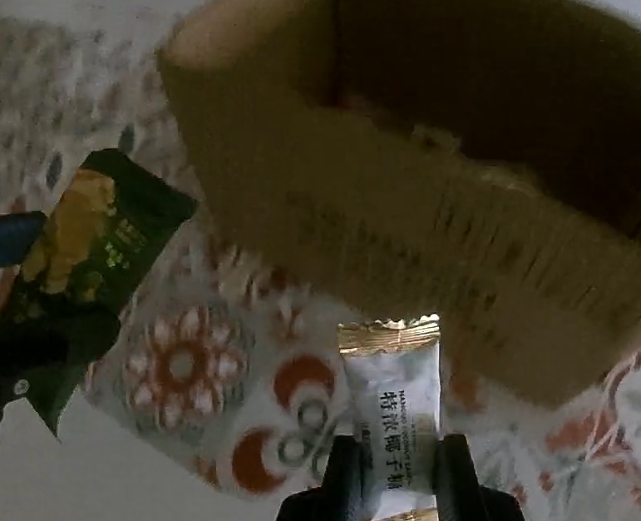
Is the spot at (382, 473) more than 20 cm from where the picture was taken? no
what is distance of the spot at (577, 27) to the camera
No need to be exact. 22 cm from the camera.
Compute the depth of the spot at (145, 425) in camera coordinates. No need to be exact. Roughly 27 cm from the viewpoint.
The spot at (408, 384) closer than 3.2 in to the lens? no
